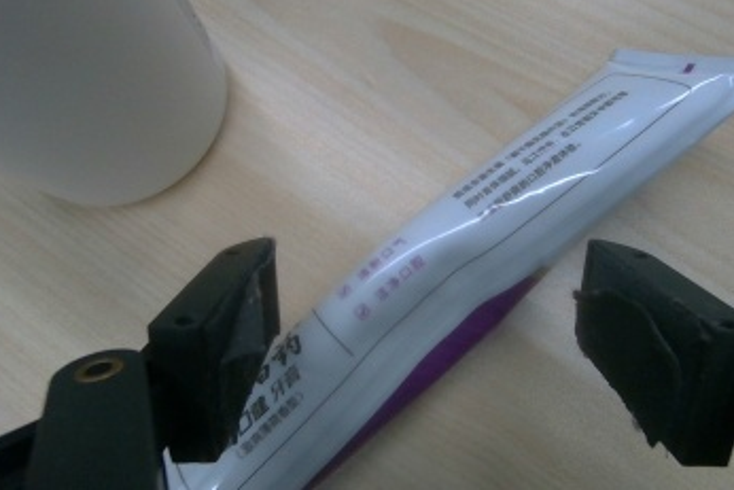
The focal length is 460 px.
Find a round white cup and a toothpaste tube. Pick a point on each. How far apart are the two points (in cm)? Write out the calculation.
Round white cup: pixel (81, 77), depth ≈ 9.3 cm
Toothpaste tube: pixel (440, 283), depth ≈ 11.0 cm
Offset in the image plane ≈ 8.6 cm
Depth offset = 11.0 - 9.3 = 1.7 cm
Total distance = sqrt(offset in the image plane^2 + depth offset^2) = sqrt(8.6^2 + 1.7^2) = 8.8 cm
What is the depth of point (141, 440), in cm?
5.0
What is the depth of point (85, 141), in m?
0.107
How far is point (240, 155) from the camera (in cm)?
14.9
